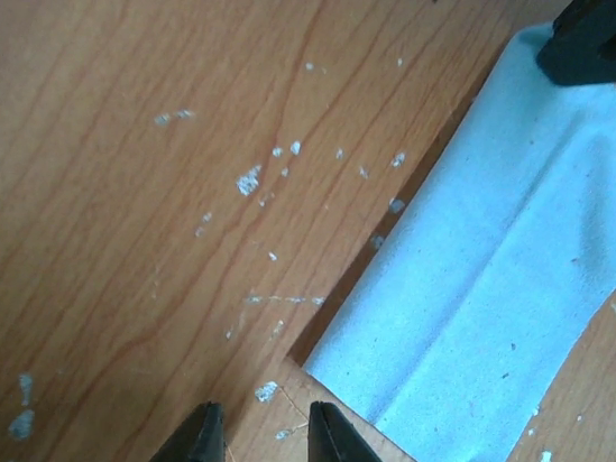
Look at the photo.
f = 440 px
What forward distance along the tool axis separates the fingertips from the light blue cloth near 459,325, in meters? Roughly 0.040 meters ahead of the tips.
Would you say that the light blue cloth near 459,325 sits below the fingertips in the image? No.
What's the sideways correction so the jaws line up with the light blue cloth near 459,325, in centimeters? Should be 5.7 centimeters right.
